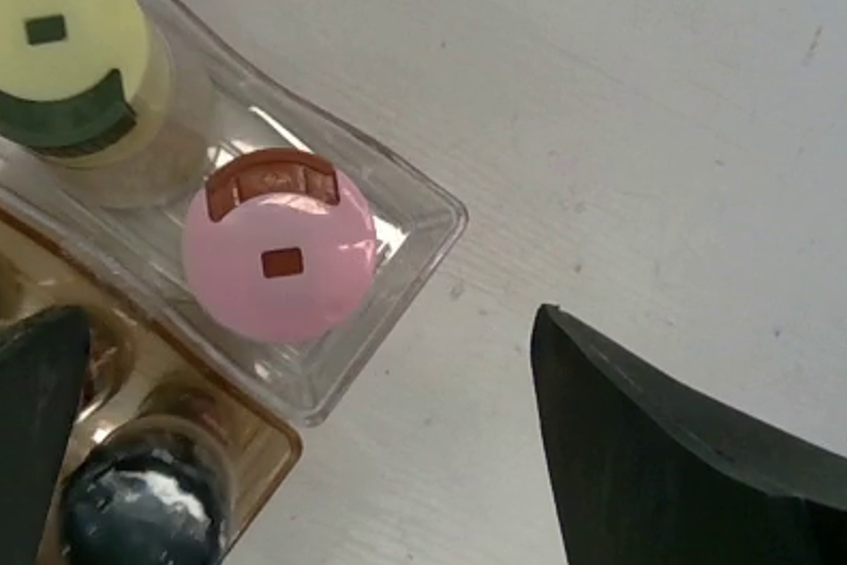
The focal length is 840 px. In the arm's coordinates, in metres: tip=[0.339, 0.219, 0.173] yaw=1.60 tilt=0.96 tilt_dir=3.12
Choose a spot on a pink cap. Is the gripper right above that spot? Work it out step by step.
Pink cap: pixel (279, 242)
Where the gripper would land: (303, 321)
Gap right in the picture: about -0.005 m
Gap up in the picture: about 0.018 m
Picture right, in the arm's axes = (cos(yaw), sin(yaw)) = (cos(1.60), sin(1.60)) = (-0.029, 1.000)
Picture up, in the arm's axes = (-sin(yaw), cos(yaw)) = (-1.000, -0.029)
Move = gap right * picture right + gap up * picture up = -0.005 * (-0.029, 1.000) + 0.018 * (-1.000, -0.029) = (-0.018, -0.006) m
Goal = tip + move = (0.339, 0.219) + (-0.018, -0.006) = (0.321, 0.213) m
Length of the move = sqrt((-0.018)^2 + (-0.006)^2) = 0.019 m
Lined up (within 0.02 m)? 0.019 < 0.02, so yes
